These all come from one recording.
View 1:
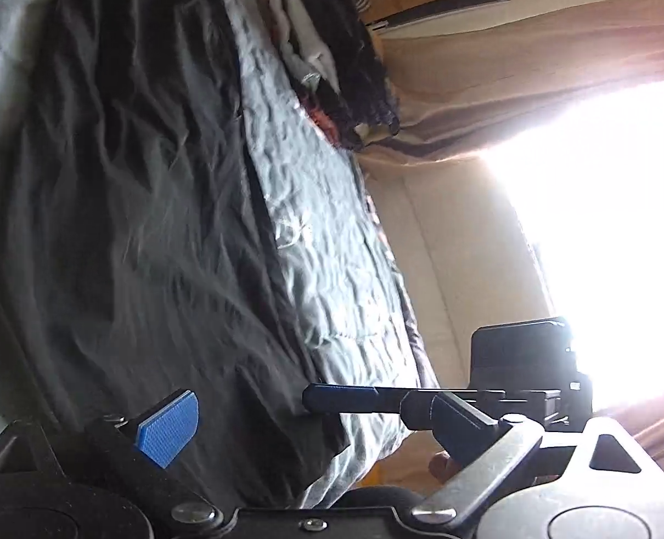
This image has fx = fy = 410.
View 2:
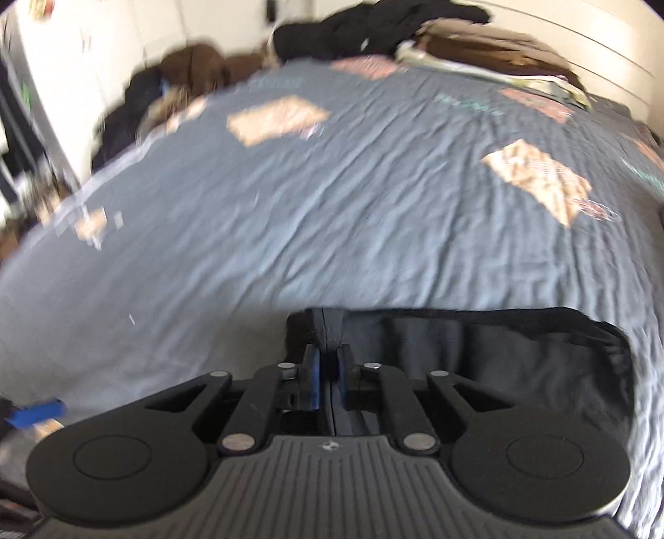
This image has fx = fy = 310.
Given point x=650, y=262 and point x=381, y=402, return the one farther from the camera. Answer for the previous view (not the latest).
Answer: Point x=650, y=262 lies farther out.
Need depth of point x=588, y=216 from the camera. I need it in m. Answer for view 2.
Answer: It's 0.35 metres away.
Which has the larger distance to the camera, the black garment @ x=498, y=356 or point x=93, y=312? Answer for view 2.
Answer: The more distant is point x=93, y=312.
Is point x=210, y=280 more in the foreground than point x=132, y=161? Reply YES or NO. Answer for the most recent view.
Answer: YES.
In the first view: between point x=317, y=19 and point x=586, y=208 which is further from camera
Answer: I think point x=586, y=208.
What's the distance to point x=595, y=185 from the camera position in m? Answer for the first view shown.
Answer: 1.39 metres.
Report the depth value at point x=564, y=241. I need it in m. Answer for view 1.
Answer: 1.43 metres.
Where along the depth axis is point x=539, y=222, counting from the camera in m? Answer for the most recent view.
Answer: That's 0.35 metres.
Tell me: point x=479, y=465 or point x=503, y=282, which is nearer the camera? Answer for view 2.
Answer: Point x=479, y=465 is closer to the camera.
